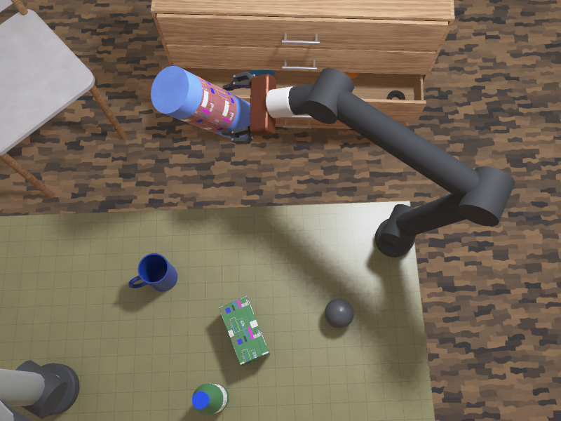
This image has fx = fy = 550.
between the spot at pixel (92, 156) and the mug @ (154, 272) which is further from camera -> The spot at pixel (92, 156).
Which object lies further away from the lens, the spot at pixel (543, 139) or the bottle @ (198, 102)? -> The spot at pixel (543, 139).
What's the front-to-back distance from the spot at pixel (104, 386) to the spot at pixel (351, 132), relative to the camera (m)? -> 1.11 metres.
I want to know how far the spot at pixel (351, 132) is from the mug @ (154, 272). Answer in m. -> 1.29 metres.
At what distance from the camera does the box @ (244, 331) appear (m)? -> 1.20 metres.
I'd like to know which is nearer the camera: the spot at pixel (548, 336) or the spot at pixel (384, 254). -> The spot at pixel (384, 254).
What's the depth of the spot at pixel (228, 302) in this frame (m)? -> 1.30 metres.
